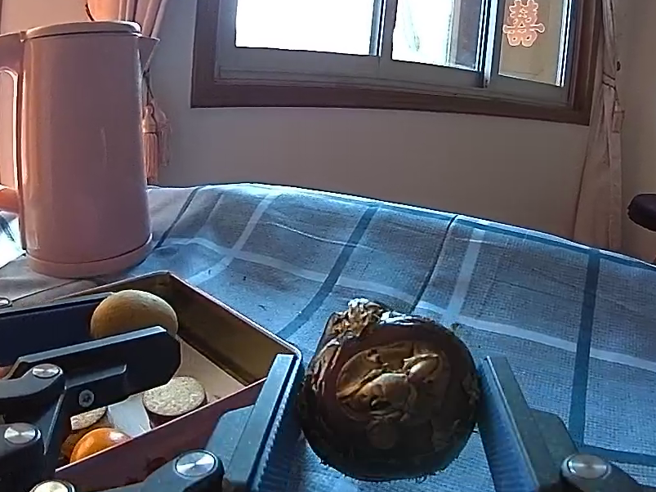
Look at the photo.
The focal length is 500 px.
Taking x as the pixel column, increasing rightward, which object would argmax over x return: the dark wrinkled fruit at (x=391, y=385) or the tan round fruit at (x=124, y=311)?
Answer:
The dark wrinkled fruit
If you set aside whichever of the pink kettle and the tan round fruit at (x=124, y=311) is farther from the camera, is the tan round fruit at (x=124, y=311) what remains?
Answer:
Yes
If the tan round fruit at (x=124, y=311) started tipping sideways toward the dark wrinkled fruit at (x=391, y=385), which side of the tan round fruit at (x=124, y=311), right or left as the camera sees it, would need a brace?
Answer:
Right
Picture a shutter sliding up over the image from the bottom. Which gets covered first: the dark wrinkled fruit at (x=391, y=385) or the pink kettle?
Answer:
The dark wrinkled fruit
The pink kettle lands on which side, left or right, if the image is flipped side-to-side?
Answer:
Right
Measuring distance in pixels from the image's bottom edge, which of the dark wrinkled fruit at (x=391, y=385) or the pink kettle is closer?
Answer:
The dark wrinkled fruit
